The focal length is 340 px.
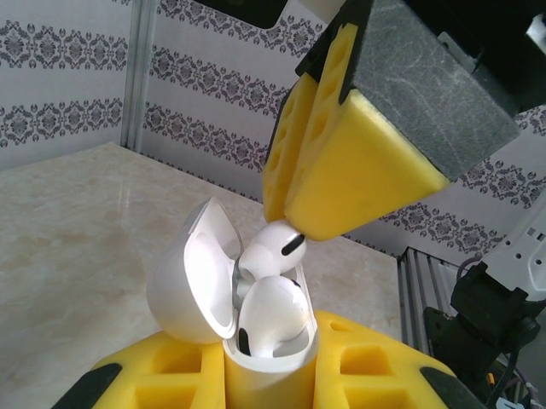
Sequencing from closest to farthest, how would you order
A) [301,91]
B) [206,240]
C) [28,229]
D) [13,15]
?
[206,240], [301,91], [28,229], [13,15]

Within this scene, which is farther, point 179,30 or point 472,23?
point 179,30

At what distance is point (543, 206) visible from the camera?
0.361 m

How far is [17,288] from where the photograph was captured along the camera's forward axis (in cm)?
37.5

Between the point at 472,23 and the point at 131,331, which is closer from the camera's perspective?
the point at 472,23

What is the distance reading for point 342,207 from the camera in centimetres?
9.1

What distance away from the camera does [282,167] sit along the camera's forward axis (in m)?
0.118

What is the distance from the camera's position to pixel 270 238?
0.095 m

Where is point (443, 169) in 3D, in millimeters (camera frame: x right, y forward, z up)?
(44, 84, 9)

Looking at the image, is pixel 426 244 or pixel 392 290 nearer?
pixel 392 290

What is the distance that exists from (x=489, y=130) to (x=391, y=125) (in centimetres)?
3.3

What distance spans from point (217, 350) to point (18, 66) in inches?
26.85

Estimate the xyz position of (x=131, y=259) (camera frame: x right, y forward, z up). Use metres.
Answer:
(-0.190, 0.468, -0.073)

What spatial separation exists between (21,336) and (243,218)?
1.310 feet

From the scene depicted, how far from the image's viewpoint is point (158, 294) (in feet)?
0.211

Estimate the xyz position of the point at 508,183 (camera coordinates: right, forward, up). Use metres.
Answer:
(0.466, 0.643, 0.046)

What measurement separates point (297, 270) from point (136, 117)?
0.846 m

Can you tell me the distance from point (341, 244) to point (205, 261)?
0.625 m

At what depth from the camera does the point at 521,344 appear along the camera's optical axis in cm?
38.1

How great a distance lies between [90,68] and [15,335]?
556 mm

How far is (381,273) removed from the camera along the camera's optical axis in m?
0.618

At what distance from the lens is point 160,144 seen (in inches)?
33.77

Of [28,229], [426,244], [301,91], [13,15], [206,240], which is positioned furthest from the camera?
[426,244]
